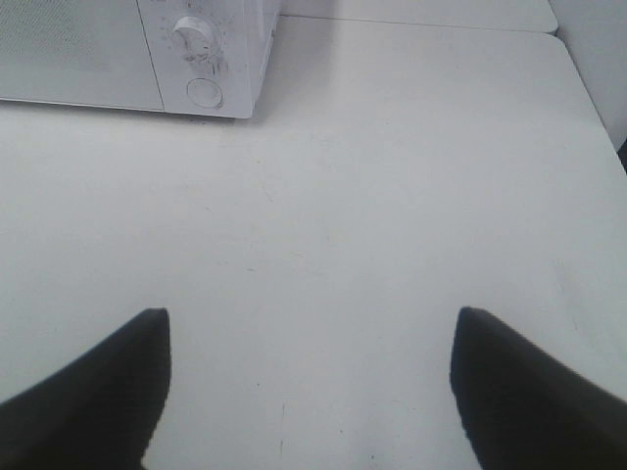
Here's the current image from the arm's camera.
From the look of it, the spot at [159, 287] is 40.4 cm from the camera.
The distance separating the spot at [397, 279] and the spot at [133, 35] is roughly 32.2 cm.
The camera sees the spot at [133, 35] at a depth of 44.9 cm.
In this image, the depth of the spot at [397, 279] is roughly 41.6 cm.
The photo places the spot at [361, 232] at a depth of 44.7 cm.
The spot at [356, 229] lies at a distance from the spot at [159, 287] of about 17.8 cm.
